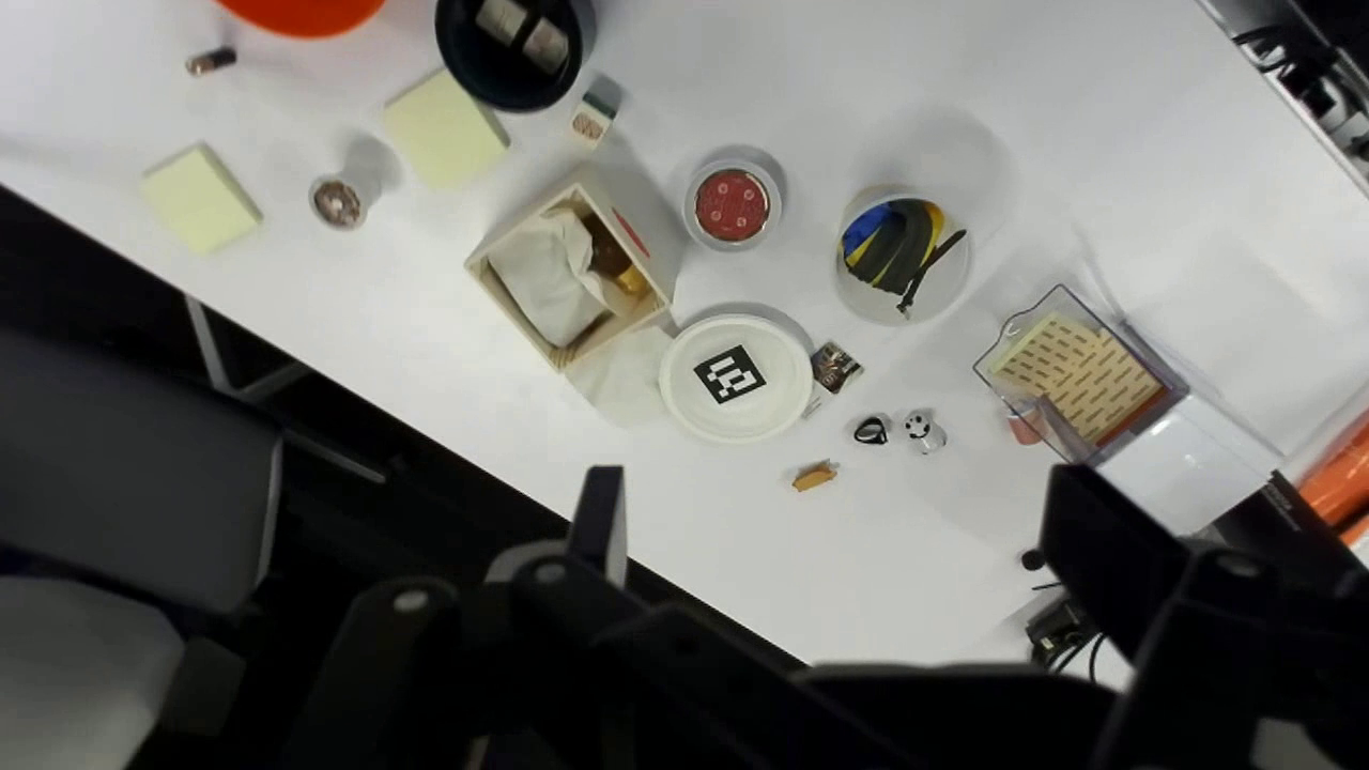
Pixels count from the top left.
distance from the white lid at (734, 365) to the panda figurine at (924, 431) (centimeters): 21.2
